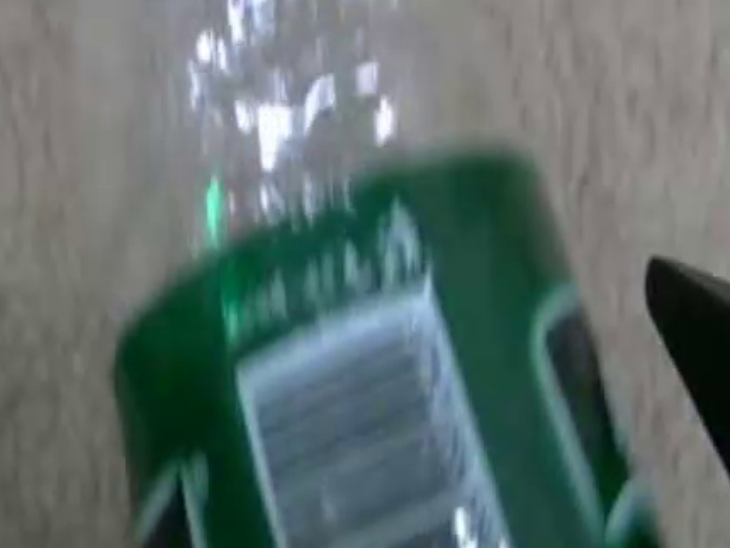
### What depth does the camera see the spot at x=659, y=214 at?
16.8 cm.

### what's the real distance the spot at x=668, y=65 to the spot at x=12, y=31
12.6 cm.

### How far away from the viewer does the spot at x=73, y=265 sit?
13.1 cm.

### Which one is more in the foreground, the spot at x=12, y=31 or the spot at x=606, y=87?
The spot at x=12, y=31.

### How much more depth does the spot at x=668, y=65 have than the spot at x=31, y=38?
4.0 cm.

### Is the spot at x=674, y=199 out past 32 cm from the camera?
No.

